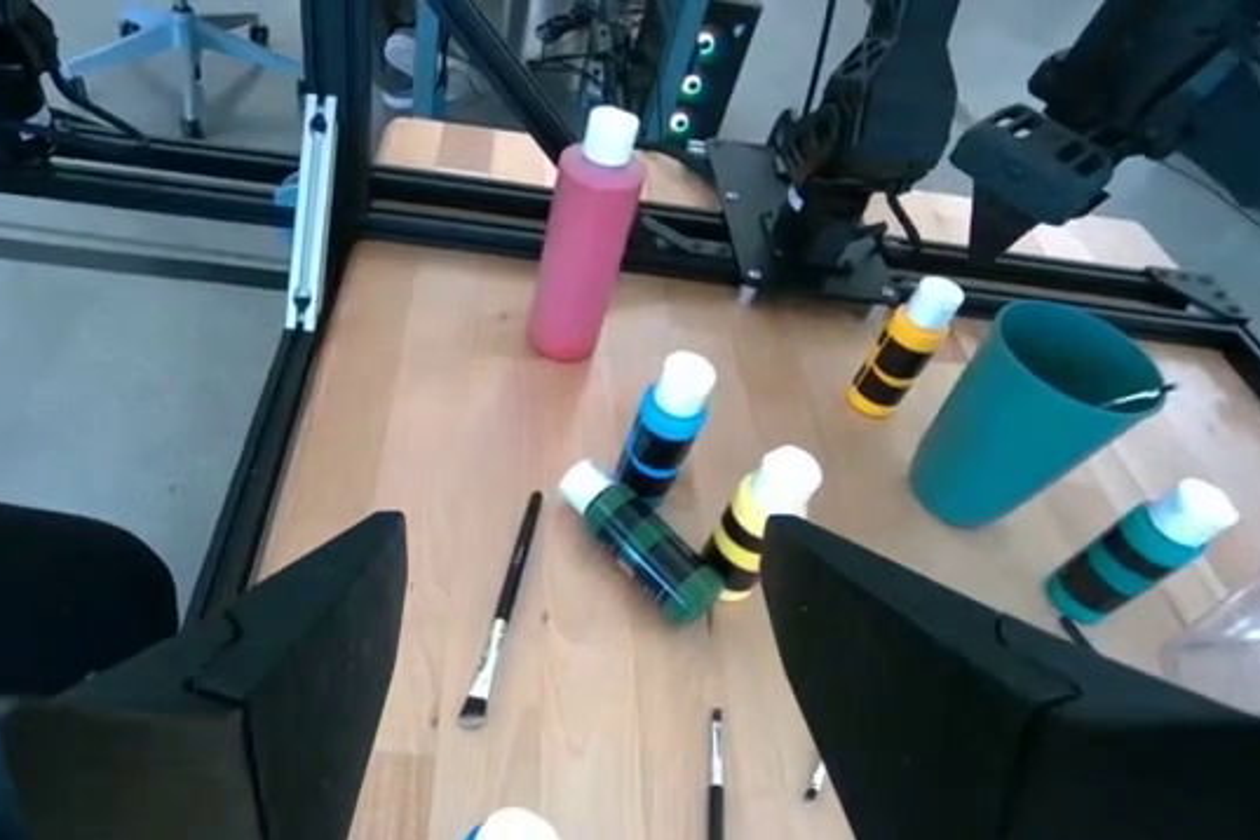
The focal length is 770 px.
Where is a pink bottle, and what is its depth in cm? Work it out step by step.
Location: (601, 172)
Edge pixels: (547, 226), (625, 241)
Span in the image = √((625 − 547)² + (241 − 226)²) = 79 px
Actual span ≈ 4.7 cm
Depth = focal length × actual span ÷ span in the image = 770 × 4.7 ÷ 79 = 45.8 cm
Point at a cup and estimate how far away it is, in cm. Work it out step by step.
Location: (1024, 421)
Edge pixels: (978, 349), (1064, 472)
Span in the image = √((1064 − 978)² + (472 − 349)²) = 150 px
Actual span ≈ 7.9 cm
Depth = focal length × actual span ÷ span in the image = 770 × 7.9 ÷ 150 = 40.6 cm
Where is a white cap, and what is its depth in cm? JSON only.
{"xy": [1195, 512], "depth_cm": 36.8}
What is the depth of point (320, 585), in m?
0.080
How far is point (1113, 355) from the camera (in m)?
0.409
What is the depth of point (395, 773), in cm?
33.0
